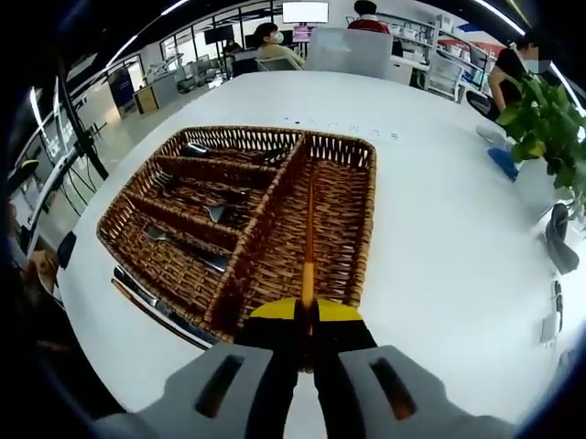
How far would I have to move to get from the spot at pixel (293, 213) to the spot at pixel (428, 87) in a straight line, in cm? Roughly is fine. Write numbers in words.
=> two hundred eighty-five centimetres
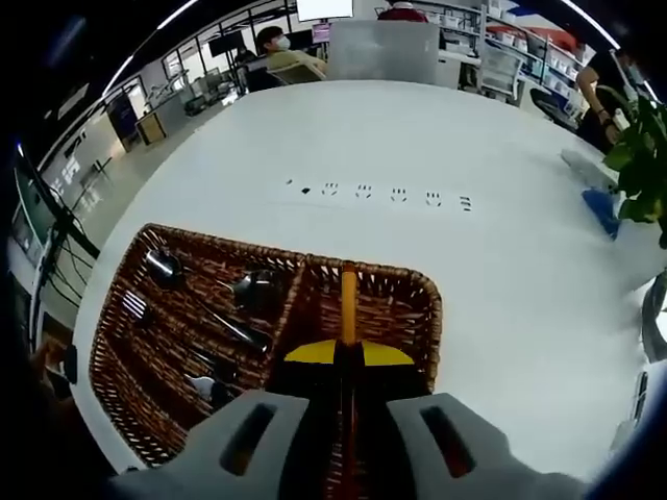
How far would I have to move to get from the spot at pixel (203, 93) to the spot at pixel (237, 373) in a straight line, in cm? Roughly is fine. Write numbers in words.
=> five hundred seventy-four centimetres
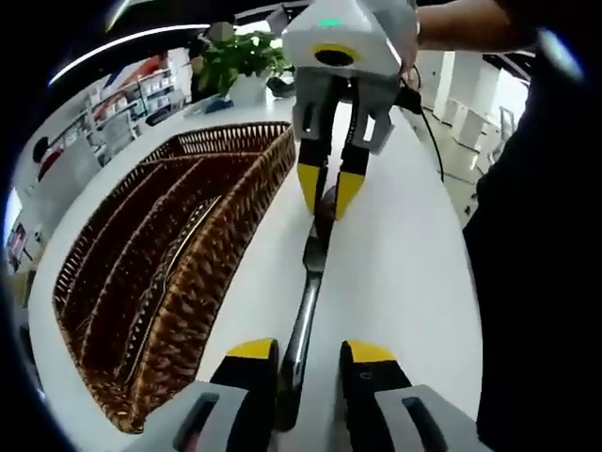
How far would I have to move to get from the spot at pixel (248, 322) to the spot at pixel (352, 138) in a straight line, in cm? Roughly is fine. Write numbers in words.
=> eighteen centimetres
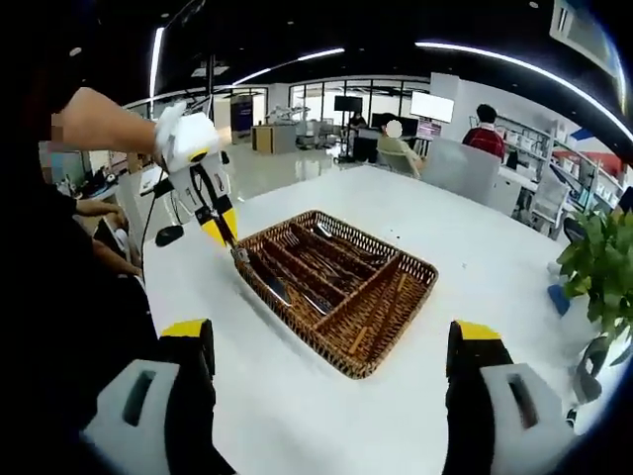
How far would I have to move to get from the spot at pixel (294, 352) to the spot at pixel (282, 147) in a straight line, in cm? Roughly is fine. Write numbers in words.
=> five hundred thirty centimetres
